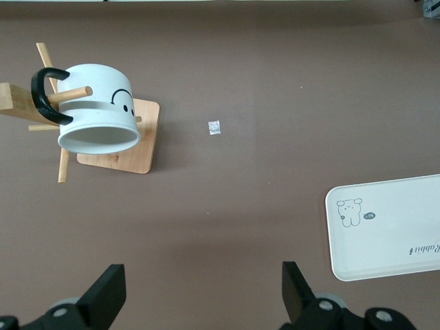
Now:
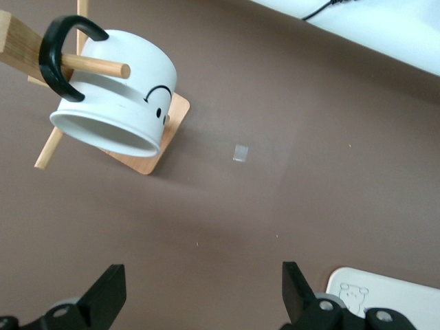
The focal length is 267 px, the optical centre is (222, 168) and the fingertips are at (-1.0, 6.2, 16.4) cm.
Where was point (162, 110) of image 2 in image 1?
[127, 106]
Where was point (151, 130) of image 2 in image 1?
[125, 120]
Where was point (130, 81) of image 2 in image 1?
[96, 96]
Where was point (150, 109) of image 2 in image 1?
[118, 108]
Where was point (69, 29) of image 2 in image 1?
[43, 79]
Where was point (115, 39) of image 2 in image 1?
[75, 73]
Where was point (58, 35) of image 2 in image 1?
[39, 85]
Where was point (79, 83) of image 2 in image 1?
[65, 111]
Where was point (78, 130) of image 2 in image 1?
[78, 145]
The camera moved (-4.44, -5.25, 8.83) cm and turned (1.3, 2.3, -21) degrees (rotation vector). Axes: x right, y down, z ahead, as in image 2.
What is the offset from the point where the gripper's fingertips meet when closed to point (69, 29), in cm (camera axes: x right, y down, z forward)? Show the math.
Same point in image 1: (43, 79)
Lens distortion: small
Corrected for the turn = (43, 79) rotated by (-1.3, -2.3, 21) degrees = (73, 23)
Disparity in y = 23 − 29 = -6 px, too small to triangulate
Depth ≈ 18.8 cm
Right of the camera ≈ -10.9 cm
Down from the camera ≈ -9.9 cm
Offset = (right, down, depth) − fingertips = (-10.9, -9.9, 18.8) − (-1.0, 6.2, 16.4) = (-9.9, -16.1, 2.4) cm
Between the fingers? no
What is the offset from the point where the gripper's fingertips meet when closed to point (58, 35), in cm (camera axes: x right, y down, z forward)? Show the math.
Same point in image 1: (39, 85)
Lens distortion: small
Corrected for the turn = (39, 85) rotated by (-1.3, -2.3, 21) degrees = (67, 27)
Disparity in x = 67 − 58 = 9 px, too small to triangulate
Depth ≈ 18.0 cm
Right of the camera = (x − centre x) × depth / focal length = (58 − 222) × 18.0 / 267 = -11.1 cm
Down from the camera = (y − centre y) × depth / focal length = (35 − 168) × 18.0 / 267 = -9.0 cm
Offset = (right, down, depth) − fingertips = (-11.1, -9.0, 18.0) − (-1.0, 6.2, 16.4) = (-10.1, -15.2, 1.6) cm
Between the fingers? no
